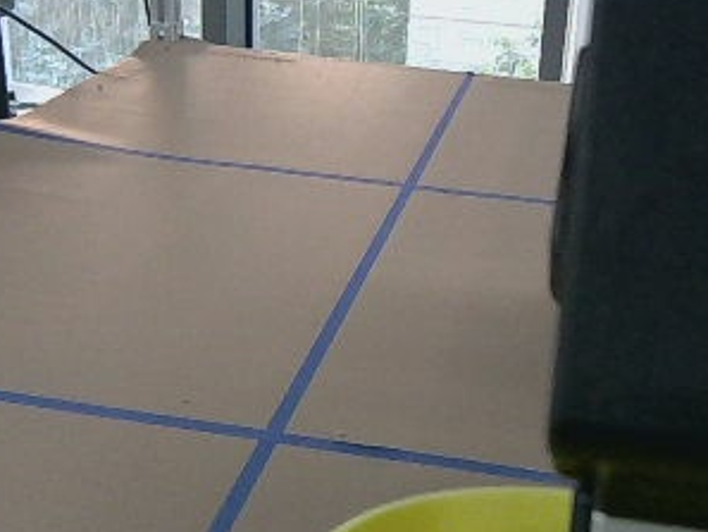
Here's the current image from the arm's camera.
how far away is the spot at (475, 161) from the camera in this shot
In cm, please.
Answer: Close to 103.9 cm.
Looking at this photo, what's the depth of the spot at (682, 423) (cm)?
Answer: Around 10.8 cm.
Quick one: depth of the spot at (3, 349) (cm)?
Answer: Somewhere near 70.5 cm.
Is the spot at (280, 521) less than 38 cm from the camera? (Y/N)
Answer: N.
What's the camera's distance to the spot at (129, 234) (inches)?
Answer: 34.0 in from the camera.
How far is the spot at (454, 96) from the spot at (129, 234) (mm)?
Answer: They're about 483 mm apart.
